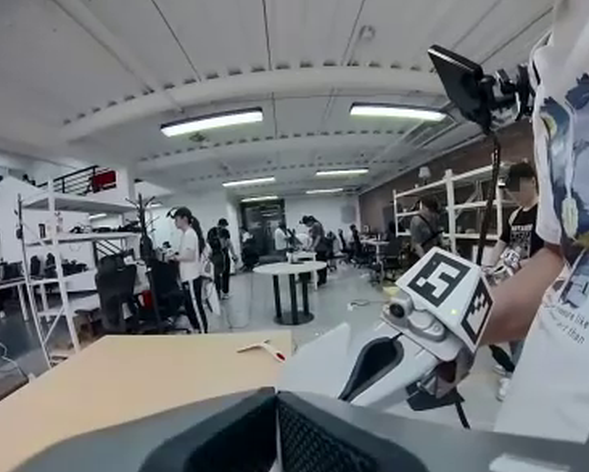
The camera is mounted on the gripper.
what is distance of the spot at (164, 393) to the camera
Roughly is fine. 0.6 metres
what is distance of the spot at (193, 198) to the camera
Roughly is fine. 5.4 metres
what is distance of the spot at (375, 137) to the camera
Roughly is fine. 4.3 metres
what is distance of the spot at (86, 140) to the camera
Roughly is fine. 2.7 metres
